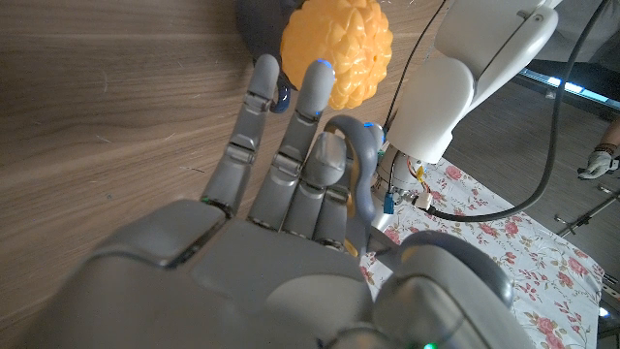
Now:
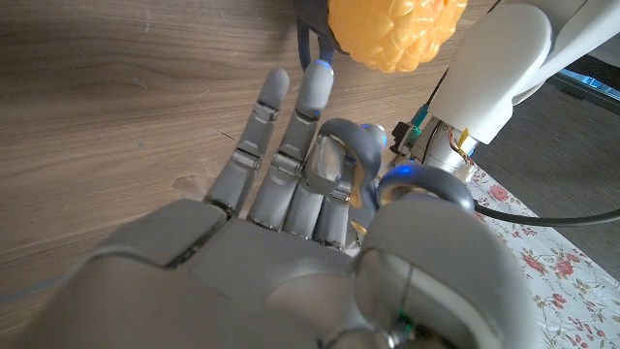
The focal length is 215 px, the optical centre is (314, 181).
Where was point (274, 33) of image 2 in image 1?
[233, 71]
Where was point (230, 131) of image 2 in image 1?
[201, 165]
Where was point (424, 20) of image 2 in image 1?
[361, 74]
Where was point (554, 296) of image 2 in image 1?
[507, 254]
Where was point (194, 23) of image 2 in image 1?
[153, 76]
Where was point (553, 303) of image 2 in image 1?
[506, 261]
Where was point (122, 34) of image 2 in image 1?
[80, 97]
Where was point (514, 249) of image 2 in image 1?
hidden
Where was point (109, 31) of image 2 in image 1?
[66, 97]
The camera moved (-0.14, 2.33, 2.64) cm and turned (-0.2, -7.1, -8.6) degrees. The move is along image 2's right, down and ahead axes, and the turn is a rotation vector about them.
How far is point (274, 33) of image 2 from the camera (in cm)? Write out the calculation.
Match in image 1: (233, 71)
Lens distortion: small, but non-square pixels can throw off triangulation
Depth ≈ 26.9 cm
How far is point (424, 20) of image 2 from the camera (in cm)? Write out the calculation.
Match in image 1: (361, 74)
Lens distortion: small, but non-square pixels can throw off triangulation
Depth ≈ 13.8 cm
